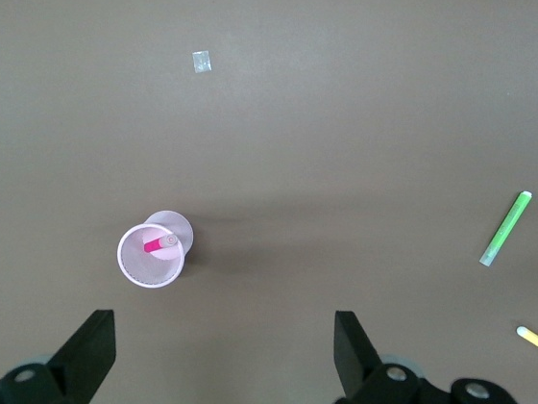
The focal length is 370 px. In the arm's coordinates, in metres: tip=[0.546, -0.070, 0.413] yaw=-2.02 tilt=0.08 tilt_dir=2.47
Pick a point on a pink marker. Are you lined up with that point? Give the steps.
Pink marker: at (166, 240)
Where the gripper would land: (248, 171)
Gap right in the picture ≈ -0.105 m
Gap up in the picture ≈ -0.072 m
Picture right, in the arm's axes = (cos(yaw), sin(yaw)) = (cos(-2.02), sin(-2.02)) = (-0.434, -0.901)
Picture up, in the arm's axes = (-sin(yaw), cos(yaw)) = (0.901, -0.434)
Move = gap right × picture right + gap up × picture up = -0.105 × (-0.434, -0.901) + (-0.072) × (0.901, -0.434) = (-0.019, 0.126) m
Goal = tip + move = (0.546, -0.070) + (-0.019, 0.126) = (0.527, 0.056) m
Distance to move = √((-0.019)² + 0.126²) = 0.127 m
Lined up (within 0.02 m)? 0.127 ≥ 0.02, so no
